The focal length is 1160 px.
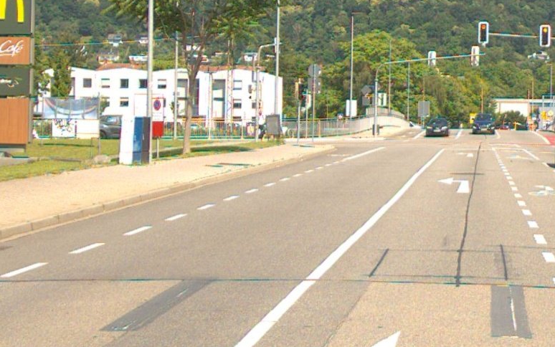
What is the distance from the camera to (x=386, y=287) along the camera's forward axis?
10138mm

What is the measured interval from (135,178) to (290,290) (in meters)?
15.2

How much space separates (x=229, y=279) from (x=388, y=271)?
1.55m

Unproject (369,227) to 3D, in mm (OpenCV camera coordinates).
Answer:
(1250, 696, 15653)

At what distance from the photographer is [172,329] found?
27.7 feet

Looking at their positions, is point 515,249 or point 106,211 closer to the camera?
point 515,249

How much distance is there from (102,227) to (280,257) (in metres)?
4.67

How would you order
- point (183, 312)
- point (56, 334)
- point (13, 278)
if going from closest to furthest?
point (56, 334)
point (183, 312)
point (13, 278)

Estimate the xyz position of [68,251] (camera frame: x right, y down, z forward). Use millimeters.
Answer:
(-2374, 842, 13590)

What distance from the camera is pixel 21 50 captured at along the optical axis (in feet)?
97.1

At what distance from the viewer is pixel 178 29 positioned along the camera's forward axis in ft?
132

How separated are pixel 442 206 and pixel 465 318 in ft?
34.1

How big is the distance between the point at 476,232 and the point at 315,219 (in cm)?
304

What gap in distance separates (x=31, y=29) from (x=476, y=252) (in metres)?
19.3

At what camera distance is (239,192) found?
75.3 ft

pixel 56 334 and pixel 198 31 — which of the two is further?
pixel 198 31

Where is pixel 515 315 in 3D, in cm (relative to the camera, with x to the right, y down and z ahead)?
(182, 104, 880)

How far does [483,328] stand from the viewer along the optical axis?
8.36 m

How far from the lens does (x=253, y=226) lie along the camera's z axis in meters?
16.0

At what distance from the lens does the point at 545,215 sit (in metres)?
17.6

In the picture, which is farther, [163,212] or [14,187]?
[14,187]

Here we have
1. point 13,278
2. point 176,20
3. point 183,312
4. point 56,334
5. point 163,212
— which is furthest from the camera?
point 176,20

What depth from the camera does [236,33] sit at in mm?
38760
